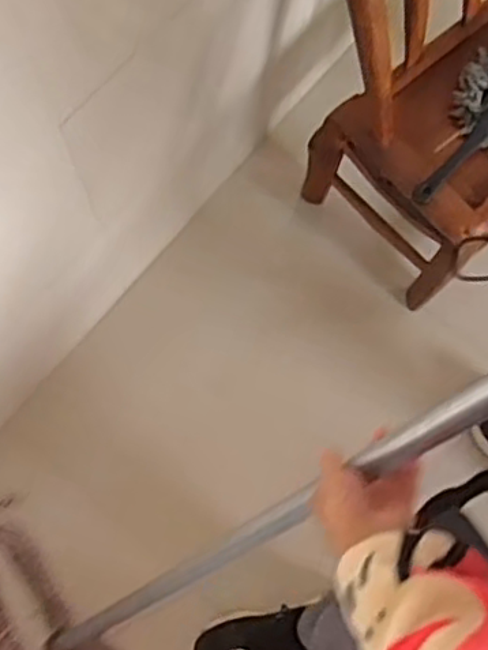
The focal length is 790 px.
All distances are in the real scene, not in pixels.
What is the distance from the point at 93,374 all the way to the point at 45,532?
271 millimetres

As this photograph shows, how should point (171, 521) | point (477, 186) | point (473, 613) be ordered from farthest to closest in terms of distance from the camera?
1. point (171, 521)
2. point (477, 186)
3. point (473, 613)

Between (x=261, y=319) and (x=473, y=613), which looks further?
(x=261, y=319)

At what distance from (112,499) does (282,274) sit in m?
0.517

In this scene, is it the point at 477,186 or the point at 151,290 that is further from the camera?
the point at 151,290

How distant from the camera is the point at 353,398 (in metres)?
1.455

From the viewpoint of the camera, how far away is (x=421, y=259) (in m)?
1.361

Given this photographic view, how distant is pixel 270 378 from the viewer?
1455mm

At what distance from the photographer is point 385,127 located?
1.120 metres

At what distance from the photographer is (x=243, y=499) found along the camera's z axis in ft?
4.425

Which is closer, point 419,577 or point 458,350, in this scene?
point 419,577

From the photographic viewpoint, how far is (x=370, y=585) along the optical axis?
0.472m

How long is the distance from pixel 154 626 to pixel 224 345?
0.485 m

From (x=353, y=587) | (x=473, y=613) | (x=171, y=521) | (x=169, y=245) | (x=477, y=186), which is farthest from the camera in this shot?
(x=169, y=245)

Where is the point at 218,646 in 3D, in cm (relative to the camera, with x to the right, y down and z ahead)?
(-4.0, 50.2, 127.1)

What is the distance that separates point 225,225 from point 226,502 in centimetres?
51.3

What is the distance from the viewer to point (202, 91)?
1394 millimetres

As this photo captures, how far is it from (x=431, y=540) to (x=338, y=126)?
2.561 feet

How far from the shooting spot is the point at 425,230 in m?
1.211

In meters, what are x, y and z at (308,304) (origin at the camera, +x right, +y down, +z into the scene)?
(0.123, -0.040, 1.506)

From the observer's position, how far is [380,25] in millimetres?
951

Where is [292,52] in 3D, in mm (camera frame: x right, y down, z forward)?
(87, -491, 1395)

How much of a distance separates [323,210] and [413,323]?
27.6cm
